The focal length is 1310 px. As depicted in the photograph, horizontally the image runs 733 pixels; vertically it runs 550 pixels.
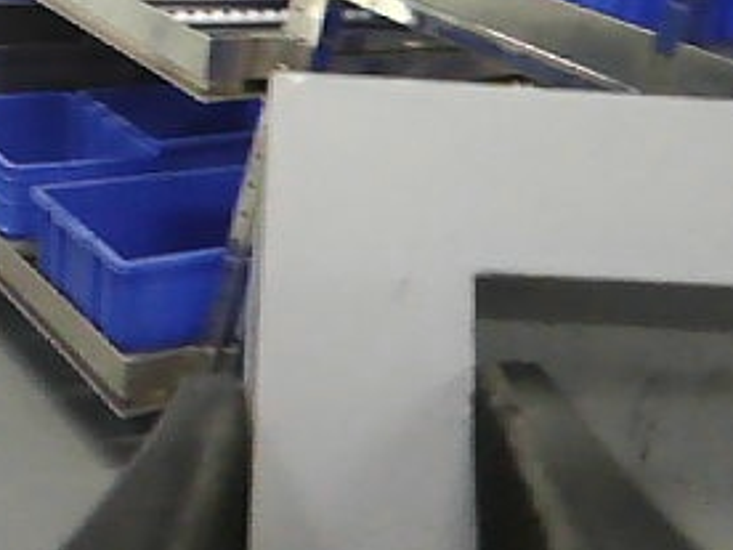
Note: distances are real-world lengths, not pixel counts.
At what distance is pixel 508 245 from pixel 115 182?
7.847 ft

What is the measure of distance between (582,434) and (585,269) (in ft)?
0.062

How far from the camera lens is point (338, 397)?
11.1 centimetres

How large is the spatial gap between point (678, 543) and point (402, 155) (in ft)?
0.146

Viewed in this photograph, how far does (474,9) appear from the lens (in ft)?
5.678

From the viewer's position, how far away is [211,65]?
2.049m

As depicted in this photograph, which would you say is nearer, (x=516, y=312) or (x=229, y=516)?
(x=229, y=516)

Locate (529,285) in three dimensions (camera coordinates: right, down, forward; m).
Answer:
(0.015, 0.001, 0.120)

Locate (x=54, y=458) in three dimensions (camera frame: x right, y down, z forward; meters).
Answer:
(-0.529, 0.308, 2.273)

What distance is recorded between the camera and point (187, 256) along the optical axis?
7.215 feet

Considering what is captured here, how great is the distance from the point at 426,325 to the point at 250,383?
16 mm

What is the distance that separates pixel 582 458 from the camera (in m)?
0.101

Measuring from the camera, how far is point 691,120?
0.433 ft

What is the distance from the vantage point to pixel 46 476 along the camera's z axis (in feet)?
7.248

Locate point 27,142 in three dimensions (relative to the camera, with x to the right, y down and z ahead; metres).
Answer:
(-0.746, -0.292, 2.870)

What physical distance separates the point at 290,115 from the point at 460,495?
38 millimetres

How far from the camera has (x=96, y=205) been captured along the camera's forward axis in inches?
96.48

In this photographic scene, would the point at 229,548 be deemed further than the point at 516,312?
No

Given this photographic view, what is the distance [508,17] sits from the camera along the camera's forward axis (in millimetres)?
1682
